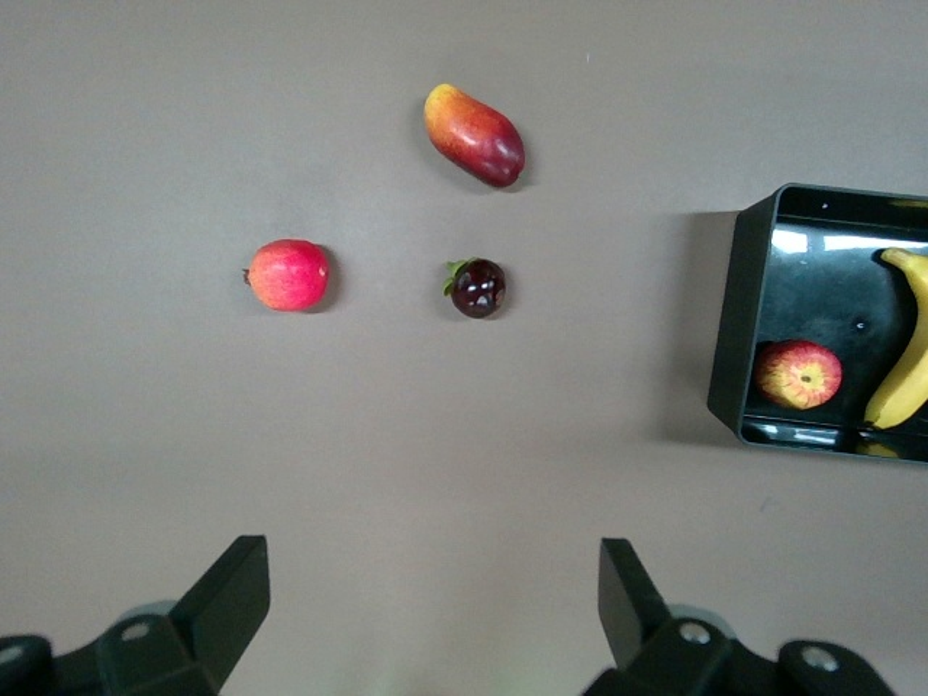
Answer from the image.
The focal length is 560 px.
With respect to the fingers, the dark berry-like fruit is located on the right.
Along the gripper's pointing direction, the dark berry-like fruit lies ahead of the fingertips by 41.4 centimetres.
